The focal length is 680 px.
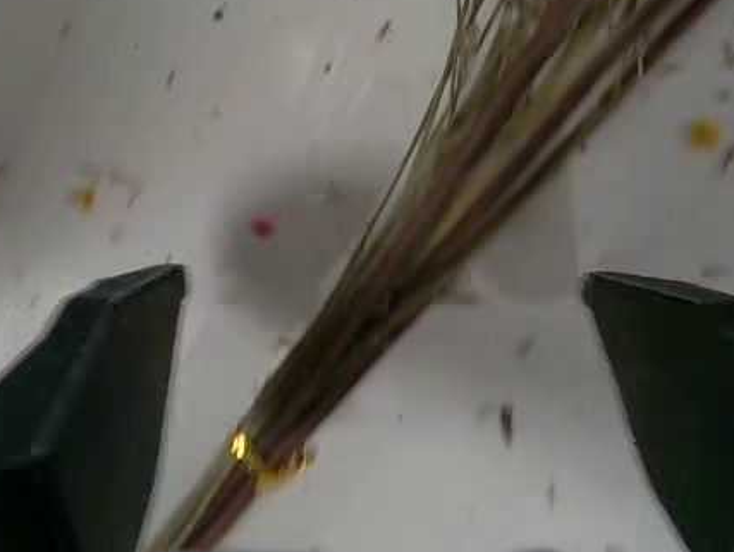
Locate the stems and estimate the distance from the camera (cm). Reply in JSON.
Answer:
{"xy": [471, 190], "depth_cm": 10.2}

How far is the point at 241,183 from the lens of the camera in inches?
4.68

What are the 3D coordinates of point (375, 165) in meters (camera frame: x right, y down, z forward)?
(0.001, -0.019, 0.117)

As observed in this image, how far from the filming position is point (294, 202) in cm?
11.9

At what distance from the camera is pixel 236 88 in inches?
4.60

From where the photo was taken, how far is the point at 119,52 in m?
0.116

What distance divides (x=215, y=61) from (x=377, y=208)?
1.53 inches

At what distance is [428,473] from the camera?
122 millimetres

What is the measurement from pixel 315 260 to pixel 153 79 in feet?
0.143

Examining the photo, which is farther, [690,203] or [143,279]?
[690,203]

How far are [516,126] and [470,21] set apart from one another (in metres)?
0.022

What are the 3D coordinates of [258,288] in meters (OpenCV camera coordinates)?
(-0.019, 0.002, 0.121)

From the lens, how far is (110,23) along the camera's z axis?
0.379 feet

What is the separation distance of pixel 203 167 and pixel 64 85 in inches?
1.17

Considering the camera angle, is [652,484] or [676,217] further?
[676,217]

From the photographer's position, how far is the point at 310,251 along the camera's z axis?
0.392 ft

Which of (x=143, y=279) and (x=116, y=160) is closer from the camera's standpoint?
(x=143, y=279)

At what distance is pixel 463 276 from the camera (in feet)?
0.382
